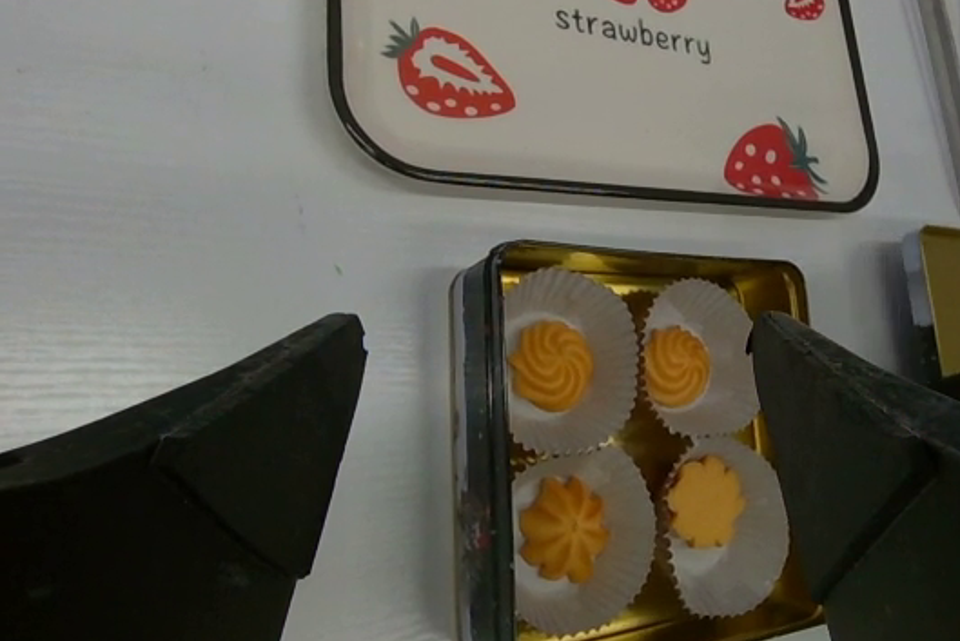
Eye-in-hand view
The left/right gap between the gripper fingers and the tray at (499, 57) measures 3.6 cm left.
The forward offset of the tray at (499, 57) from the gripper's fingertips along the gripper's axis is 22.3 cm.
